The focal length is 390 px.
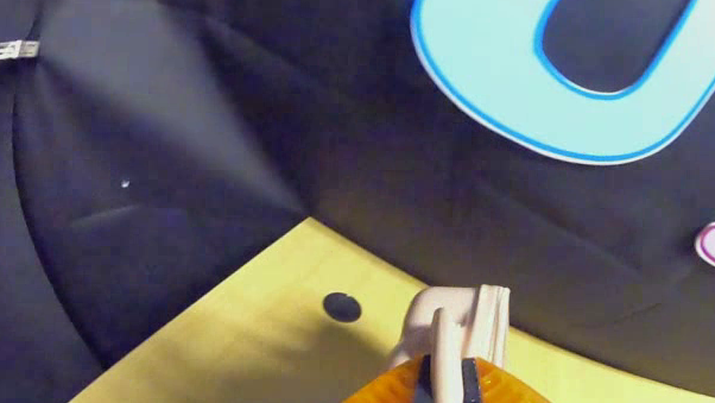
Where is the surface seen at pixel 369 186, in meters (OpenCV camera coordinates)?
(0.015, -0.022, 0.482)

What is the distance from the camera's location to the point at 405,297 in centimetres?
55.1

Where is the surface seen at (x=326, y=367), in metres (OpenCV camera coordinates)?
(-0.047, 0.219, 0.408)

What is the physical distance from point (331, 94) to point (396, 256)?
29.1 centimetres

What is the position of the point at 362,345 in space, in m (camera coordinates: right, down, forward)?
(-0.001, 0.207, 0.455)

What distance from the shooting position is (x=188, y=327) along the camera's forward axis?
15.26 inches

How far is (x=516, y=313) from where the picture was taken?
51.1 cm

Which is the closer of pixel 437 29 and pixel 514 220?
pixel 437 29

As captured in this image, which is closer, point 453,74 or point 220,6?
point 453,74

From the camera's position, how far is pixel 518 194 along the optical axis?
37.7 centimetres

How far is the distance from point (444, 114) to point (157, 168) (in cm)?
41.9

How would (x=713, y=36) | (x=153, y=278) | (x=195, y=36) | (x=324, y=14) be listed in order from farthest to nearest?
(x=153, y=278) > (x=195, y=36) > (x=324, y=14) > (x=713, y=36)

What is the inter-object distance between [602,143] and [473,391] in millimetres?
304

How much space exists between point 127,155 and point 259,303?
0.994ft

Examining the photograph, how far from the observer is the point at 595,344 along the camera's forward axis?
1.565 ft

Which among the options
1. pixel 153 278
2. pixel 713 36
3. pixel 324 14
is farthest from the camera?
pixel 153 278

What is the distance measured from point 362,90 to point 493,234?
0.24 m

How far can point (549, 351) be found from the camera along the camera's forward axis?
52.6 cm

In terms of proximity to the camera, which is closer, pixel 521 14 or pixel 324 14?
pixel 521 14

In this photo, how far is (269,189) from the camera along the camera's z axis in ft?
1.92

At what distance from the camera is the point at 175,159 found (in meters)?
0.52

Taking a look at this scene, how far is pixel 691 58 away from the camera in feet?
0.72

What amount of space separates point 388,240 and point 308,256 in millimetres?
125
